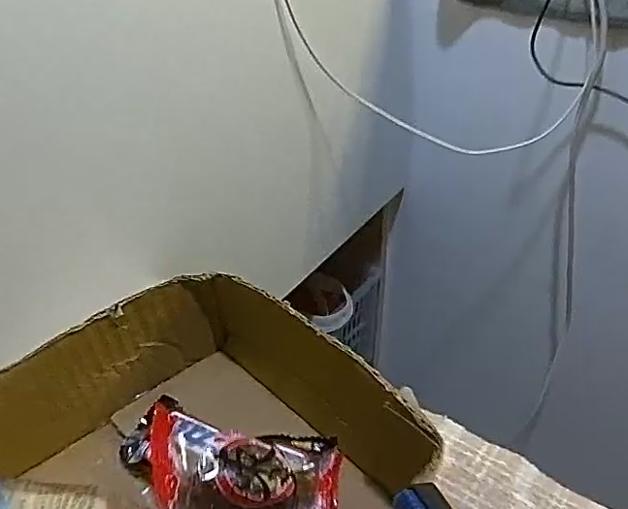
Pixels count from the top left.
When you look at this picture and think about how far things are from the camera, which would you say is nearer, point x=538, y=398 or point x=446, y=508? point x=446, y=508
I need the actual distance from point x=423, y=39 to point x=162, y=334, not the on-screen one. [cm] ~45.9 cm
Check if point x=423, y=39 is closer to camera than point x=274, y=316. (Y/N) N
